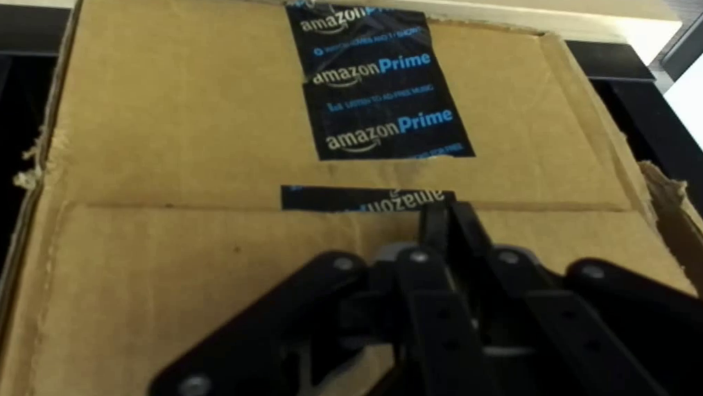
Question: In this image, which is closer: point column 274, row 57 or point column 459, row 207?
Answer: Point column 459, row 207

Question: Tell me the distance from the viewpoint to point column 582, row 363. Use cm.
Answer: 8.5 cm

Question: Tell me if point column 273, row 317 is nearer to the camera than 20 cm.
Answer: Yes

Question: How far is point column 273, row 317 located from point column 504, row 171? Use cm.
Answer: 13.6 cm

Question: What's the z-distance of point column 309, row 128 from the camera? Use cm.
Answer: 20.3 cm

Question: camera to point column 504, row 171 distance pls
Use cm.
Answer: 20.9 cm

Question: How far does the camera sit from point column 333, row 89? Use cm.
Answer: 21.8 cm

